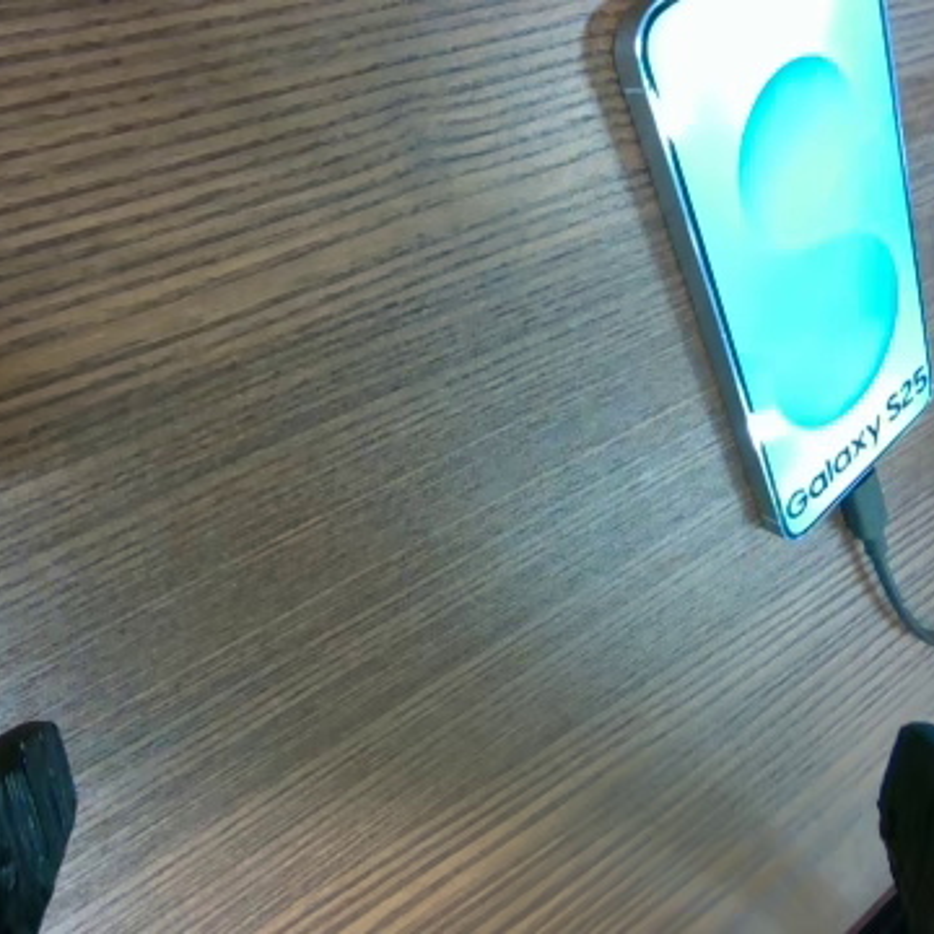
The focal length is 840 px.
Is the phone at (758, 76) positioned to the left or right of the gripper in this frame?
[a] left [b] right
b

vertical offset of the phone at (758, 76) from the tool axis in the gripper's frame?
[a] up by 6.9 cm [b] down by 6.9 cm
a

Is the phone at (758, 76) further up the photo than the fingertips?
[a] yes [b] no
a

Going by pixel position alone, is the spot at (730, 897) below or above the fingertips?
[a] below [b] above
a

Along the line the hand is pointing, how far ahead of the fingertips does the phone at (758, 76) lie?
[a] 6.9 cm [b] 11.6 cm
b

